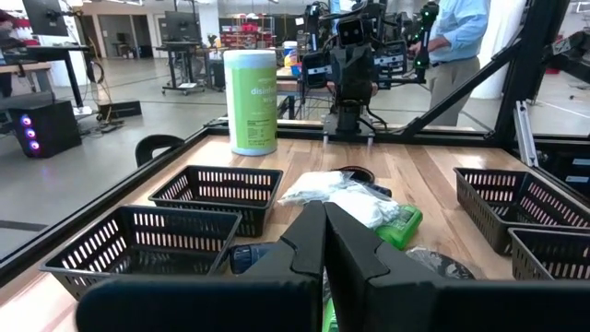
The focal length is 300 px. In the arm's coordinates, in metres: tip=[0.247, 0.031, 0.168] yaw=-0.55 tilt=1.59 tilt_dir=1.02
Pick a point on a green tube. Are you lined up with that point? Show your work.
Green tube: at (403, 226)
Going straight down, the gripper lands: below the image
Error right in the image ≈ 0.124 m
Error up in the image ≈ 0.234 m
Image right, in the arm's axes = (cos(yaw), sin(yaw)) = (cos(-0.55), sin(-0.55)) = (0.853, -0.523)
Image up, in the arm's axes = (-sin(yaw), cos(yaw)) = (0.523, 0.853)
Move = error right × image right + error up × image up = 0.124 × (0.853, -0.523) + 0.234 × (0.523, 0.853) = (0.228, 0.135) m
Goal = tip + move = (0.247, 0.031) + (0.228, 0.135) = (0.475, 0.166) m
Distance to move = √(0.228² + 0.135²) = 0.265 m
Lined up (within 0.02 m)? 0.265 ≥ 0.02, so no
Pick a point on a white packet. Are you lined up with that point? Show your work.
White packet: at (340, 192)
Going straight down, the gripper lands: below the image
Error right in the image ≈ 0.053 m
Error up in the image ≈ 0.295 m
Image right, in the arm's axes = (cos(yaw), sin(yaw)) = (cos(-0.55), sin(-0.55)) = (0.853, -0.523)
Image up, in the arm's axes = (-sin(yaw), cos(yaw)) = (0.523, 0.853)
Move = error right × image right + error up × image up = 0.053 × (0.853, -0.523) + 0.295 × (0.523, 0.853) = (0.199, 0.224) m
Goal = tip + move = (0.247, 0.031) + (0.199, 0.224) = (0.446, 0.255) m
Distance to move = √(0.199² + 0.224²) = 0.300 m
Lined up (within 0.02 m)? 0.300 ≥ 0.02, so no
